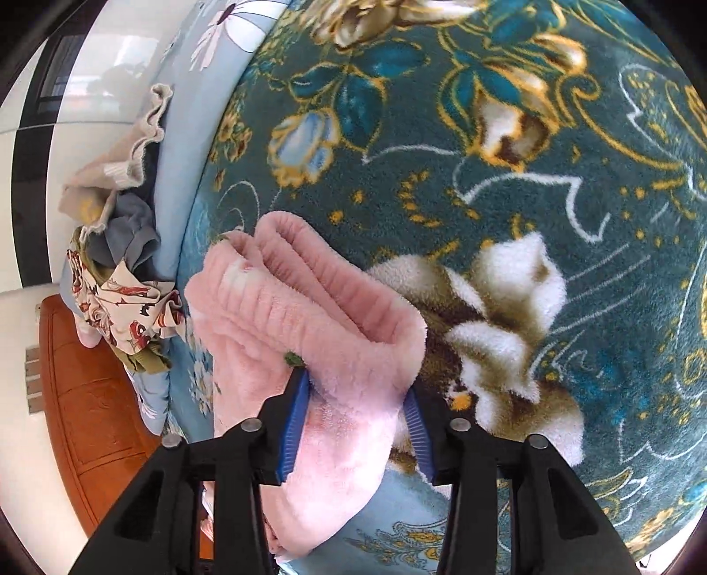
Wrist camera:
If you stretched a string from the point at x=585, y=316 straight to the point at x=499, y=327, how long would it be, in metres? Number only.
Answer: 0.044
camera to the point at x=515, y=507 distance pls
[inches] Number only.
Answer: 1.9
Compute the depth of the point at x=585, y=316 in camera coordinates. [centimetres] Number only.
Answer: 8.6
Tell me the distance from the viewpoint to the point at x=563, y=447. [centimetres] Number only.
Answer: 9.2
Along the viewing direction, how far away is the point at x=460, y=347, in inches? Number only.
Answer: 5.0
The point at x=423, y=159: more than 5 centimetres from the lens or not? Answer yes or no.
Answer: Yes
